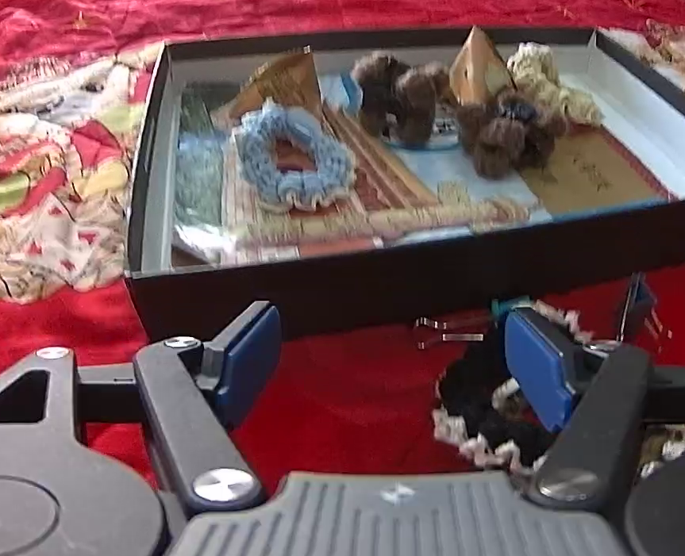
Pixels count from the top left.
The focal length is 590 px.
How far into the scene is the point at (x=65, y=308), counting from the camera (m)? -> About 0.233 meters.
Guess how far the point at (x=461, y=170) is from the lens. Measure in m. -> About 0.306 meters.
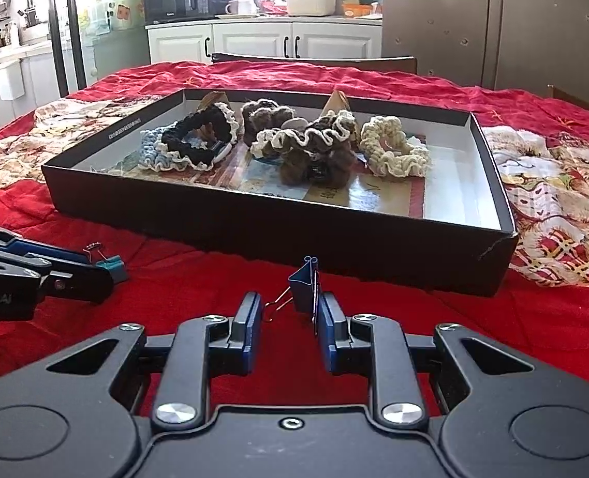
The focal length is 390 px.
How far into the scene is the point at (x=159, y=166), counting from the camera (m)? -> About 0.299 meters.
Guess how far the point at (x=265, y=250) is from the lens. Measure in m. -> About 0.217 meters.
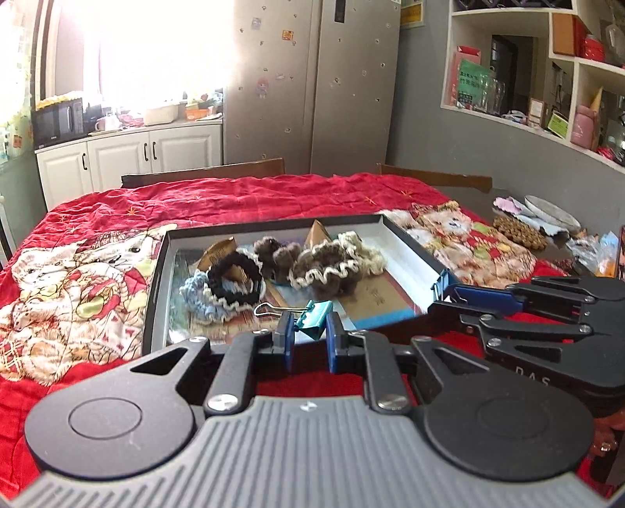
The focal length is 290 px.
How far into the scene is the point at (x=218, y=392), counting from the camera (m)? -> About 0.062 meters.
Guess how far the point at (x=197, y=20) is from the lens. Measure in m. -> About 1.511 meters.
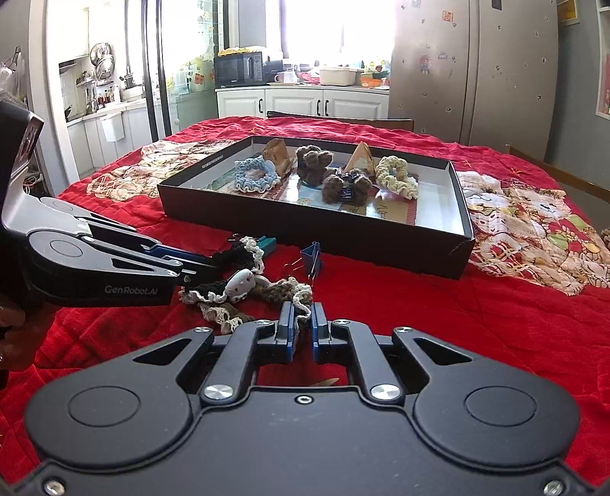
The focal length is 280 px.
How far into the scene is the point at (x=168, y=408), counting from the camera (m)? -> About 0.046 meters.
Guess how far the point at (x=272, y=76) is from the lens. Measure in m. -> About 1.913 meters.
